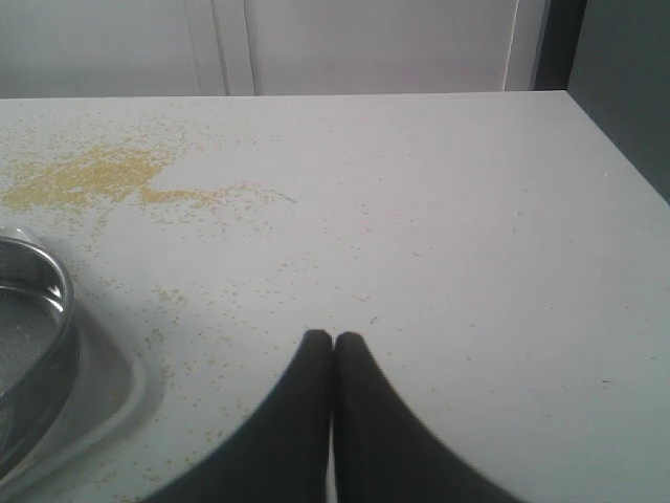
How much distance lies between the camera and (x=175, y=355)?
337mm

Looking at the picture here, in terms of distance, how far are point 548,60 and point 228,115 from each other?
54.0cm

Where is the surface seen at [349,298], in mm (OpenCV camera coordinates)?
(11, 50, 373)

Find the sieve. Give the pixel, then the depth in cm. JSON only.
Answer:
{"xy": [31, 315], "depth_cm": 36.0}

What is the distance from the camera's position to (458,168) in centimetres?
51.9

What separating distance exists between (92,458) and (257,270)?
0.167 metres

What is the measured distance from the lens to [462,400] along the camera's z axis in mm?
299

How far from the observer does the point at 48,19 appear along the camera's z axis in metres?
0.829

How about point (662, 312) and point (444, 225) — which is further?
point (444, 225)

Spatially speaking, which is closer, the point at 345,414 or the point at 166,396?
the point at 345,414

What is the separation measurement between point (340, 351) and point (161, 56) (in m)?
0.862

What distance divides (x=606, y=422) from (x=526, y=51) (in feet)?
2.298

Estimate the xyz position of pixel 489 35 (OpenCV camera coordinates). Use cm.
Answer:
(24.8, -31.0, 82.9)

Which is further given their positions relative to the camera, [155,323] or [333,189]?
[333,189]

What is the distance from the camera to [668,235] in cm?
41.6

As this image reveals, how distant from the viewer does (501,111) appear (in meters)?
0.625

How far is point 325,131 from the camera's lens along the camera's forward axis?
23.78 inches

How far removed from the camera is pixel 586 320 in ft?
1.134
